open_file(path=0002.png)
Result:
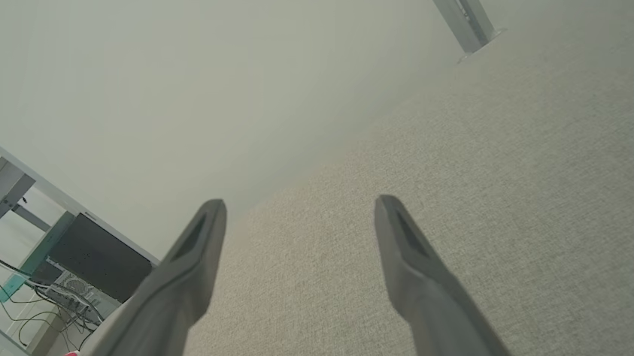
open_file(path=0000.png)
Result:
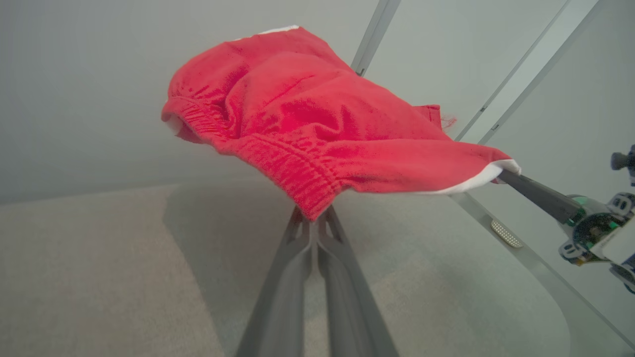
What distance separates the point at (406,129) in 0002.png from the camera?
It's about 16.6 inches away.
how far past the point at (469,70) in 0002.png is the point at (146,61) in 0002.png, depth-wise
Something like 12.7 inches.
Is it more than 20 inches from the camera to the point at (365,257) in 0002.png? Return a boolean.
false
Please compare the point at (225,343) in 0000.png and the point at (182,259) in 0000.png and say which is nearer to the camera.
Closer: the point at (225,343) in 0000.png
